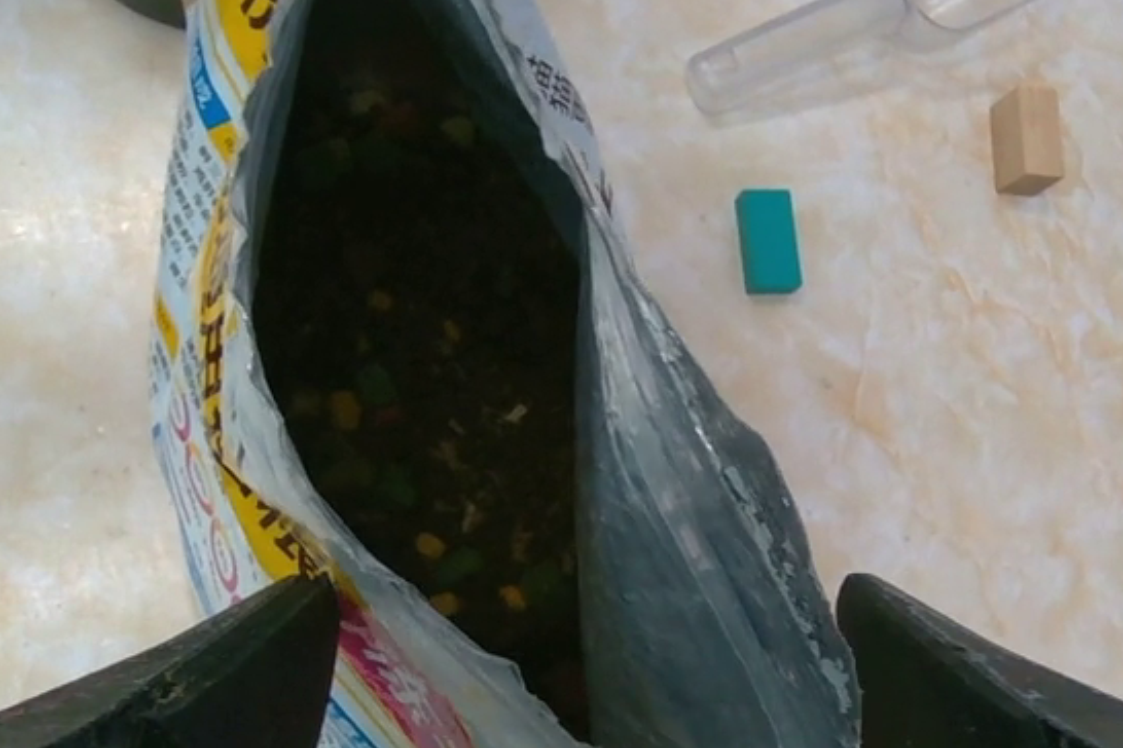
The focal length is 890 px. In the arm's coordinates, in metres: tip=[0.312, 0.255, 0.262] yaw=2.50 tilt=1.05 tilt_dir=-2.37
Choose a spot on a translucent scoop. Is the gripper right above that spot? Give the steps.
Translucent scoop: at (817, 29)
Spot straight below the gripper: (435, 616)
Error right in the image ≈ 0.188 m
Error up in the image ≈ 0.308 m
Image right, in the arm's axes = (cos(yaw), sin(yaw)) = (cos(2.50), sin(2.50)) = (-0.801, 0.598)
Image up, in the arm's axes = (-sin(yaw), cos(yaw)) = (-0.598, -0.801)
Move = error right · image right + error up · image up = 0.188 · (-0.801, 0.598) + 0.308 · (-0.598, -0.801) = (-0.335, -0.134) m
Target = tip + move = (0.312, 0.255) + (-0.335, -0.134) = (-0.023, 0.121) m
Distance to move = √((-0.335)² + (-0.134)²) = 0.361 m
Lined up (within 0.02 m)? 0.361 ≥ 0.02, so no
